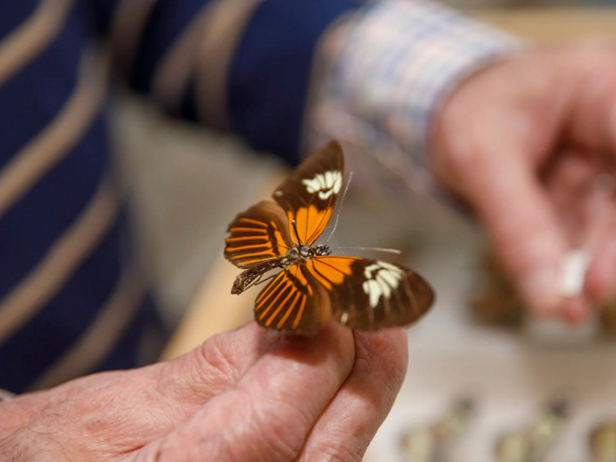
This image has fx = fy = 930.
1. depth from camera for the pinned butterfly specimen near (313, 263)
In this image, the depth of the pinned butterfly specimen near (313, 263) is roughly 0.256 m.
